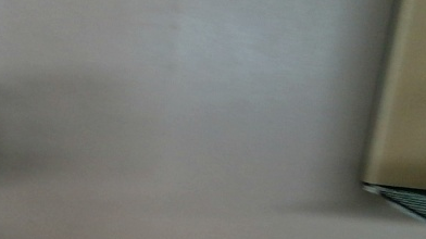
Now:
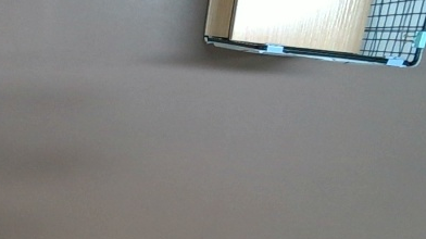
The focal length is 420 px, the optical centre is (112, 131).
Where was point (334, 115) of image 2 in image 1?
out of view
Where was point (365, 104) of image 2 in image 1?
out of view
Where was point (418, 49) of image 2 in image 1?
out of view
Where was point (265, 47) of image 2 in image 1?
out of view
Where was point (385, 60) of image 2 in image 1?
out of view
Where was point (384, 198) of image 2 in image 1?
out of view
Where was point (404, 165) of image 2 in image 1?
out of view
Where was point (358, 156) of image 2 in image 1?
out of view
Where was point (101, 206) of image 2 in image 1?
out of view
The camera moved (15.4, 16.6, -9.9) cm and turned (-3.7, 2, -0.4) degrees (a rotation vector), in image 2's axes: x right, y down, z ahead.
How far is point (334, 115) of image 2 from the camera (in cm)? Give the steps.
Same point in image 1: out of view, so can't triangulate
Depth ≈ 67.2 cm
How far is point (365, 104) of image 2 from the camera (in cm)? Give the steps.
Same point in image 1: out of view, so can't triangulate
Depth ≈ 66.8 cm
